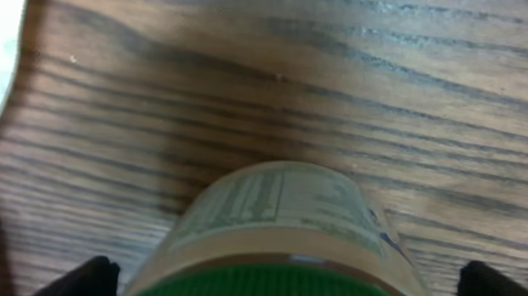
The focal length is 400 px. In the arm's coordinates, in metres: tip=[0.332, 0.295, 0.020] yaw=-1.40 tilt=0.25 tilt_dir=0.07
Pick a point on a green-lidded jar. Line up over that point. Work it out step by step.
Green-lidded jar: pixel (279, 275)
Spot straight below the gripper: (296, 235)
Gap right in the image ≈ -0.003 m
Gap up in the image ≈ 0.019 m, after correcting for the viewing angle (in raw pixels, the point is below the landing spot)
Image right, in the arm's axes = (cos(yaw), sin(yaw)) = (cos(-1.40), sin(-1.40)) = (0.170, -0.985)
Image up, in the arm's axes = (-sin(yaw), cos(yaw)) = (0.985, 0.170)
Move = gap right × image right + gap up × image up = -0.003 × (0.170, -0.985) + 0.019 × (0.985, 0.170) = (0.018, 0.006) m
Goal = tip + move = (0.332, 0.295) + (0.018, 0.006) = (0.350, 0.301) m
Distance to move = √(0.018² + 0.006²) = 0.019 m
Lined up to begin with (within 0.02 m)? 0.019 < 0.02, so yes
